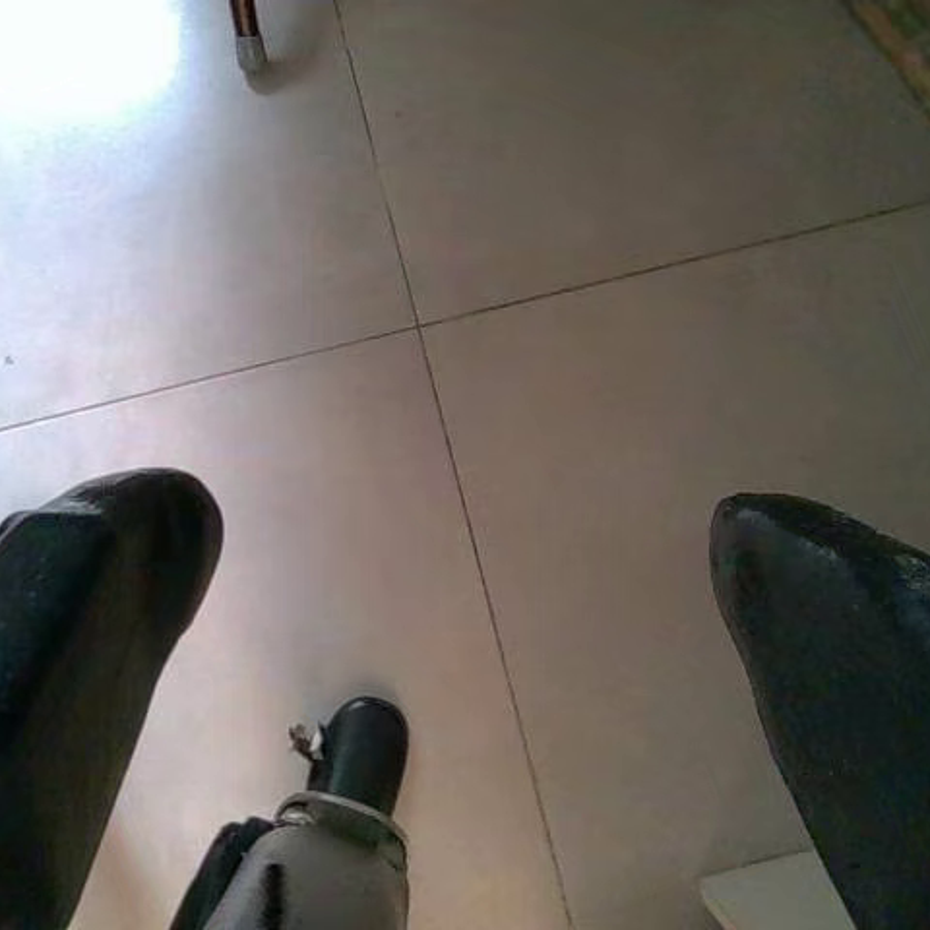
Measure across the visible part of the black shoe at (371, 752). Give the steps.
Physical size ≈ 6.6 cm
Edges: (322, 737), (403, 763)
Size in pixels = √((403 - 322)² + (763 - 737)²) = 85 px
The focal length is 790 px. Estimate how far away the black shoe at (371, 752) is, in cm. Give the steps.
Distance from the camera = focal length · physical size / size in pixels = 790 · 6.6 / 85 = 61.3 cm
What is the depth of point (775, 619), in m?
0.09
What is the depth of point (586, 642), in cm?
62.7
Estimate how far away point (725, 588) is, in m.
0.10
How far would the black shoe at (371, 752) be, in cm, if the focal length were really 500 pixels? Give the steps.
Distance from the camera = focal length · physical size / size in pixels = 500 · 6.6 / 85 = 38.8 cm
